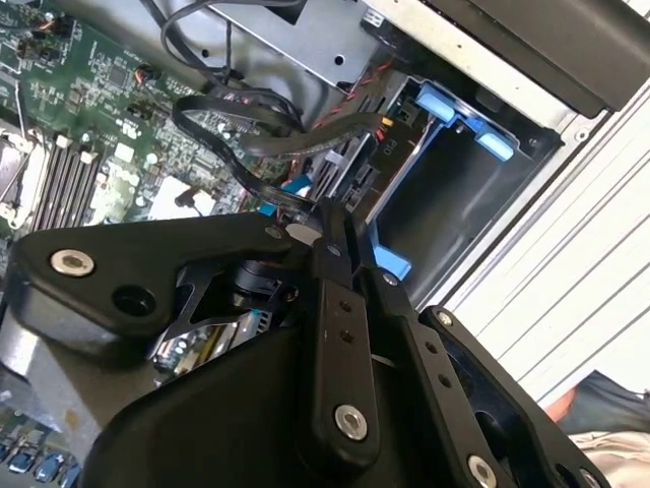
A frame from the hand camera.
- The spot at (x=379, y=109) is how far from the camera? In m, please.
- 0.188 m
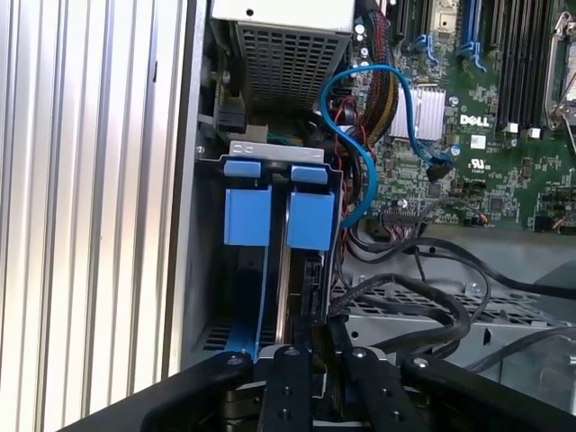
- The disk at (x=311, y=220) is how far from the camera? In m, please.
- 0.167 m
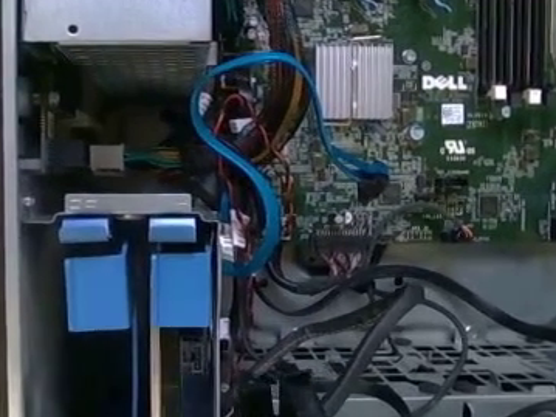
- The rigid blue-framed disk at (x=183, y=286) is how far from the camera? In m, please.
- 0.212 m
